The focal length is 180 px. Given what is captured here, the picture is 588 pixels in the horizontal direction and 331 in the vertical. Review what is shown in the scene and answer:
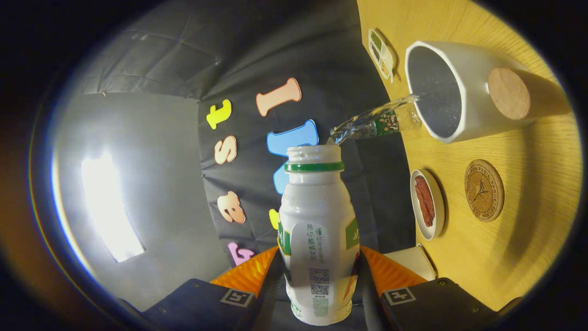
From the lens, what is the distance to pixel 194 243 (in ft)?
4.432

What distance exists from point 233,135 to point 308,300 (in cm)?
111.7

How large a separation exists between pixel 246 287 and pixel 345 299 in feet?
0.259

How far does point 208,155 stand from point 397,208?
4.083 ft

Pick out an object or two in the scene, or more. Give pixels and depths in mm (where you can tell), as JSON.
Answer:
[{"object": "wooden table", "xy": [515, 246]}, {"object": "white cup", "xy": [476, 89]}, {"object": "white bottle", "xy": [316, 218], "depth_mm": 93}, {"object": "small white dish", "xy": [427, 204], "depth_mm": 316}, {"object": "round cork coaster", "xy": [484, 190]}]

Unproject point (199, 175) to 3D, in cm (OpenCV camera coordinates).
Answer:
(-89.2, 8.7, 153.4)

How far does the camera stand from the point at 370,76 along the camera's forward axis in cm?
70.2

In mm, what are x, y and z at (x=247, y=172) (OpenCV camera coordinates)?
(-277, 47, 1045)

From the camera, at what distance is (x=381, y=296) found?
0.054 metres

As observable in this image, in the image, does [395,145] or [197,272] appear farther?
[197,272]

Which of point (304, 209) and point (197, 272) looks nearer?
point (304, 209)

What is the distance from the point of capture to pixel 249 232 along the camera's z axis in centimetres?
106.9

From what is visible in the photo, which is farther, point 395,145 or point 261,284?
point 395,145

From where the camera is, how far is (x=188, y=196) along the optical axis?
1.430 metres

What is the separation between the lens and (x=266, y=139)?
38.65 inches

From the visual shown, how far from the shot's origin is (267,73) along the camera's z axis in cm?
92.4

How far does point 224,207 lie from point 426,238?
117.7 centimetres

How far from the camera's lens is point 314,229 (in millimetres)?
93
